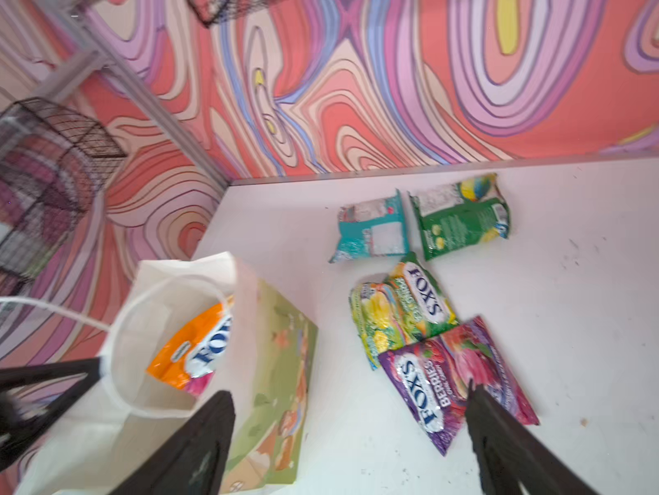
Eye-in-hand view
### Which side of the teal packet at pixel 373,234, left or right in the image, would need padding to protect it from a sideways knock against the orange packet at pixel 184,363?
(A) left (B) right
A

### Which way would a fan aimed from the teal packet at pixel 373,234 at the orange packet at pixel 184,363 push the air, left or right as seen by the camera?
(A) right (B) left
B

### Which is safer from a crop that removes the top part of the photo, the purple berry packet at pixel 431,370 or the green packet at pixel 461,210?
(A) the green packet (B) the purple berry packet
B

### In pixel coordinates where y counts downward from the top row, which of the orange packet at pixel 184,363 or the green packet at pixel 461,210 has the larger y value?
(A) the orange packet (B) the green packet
A

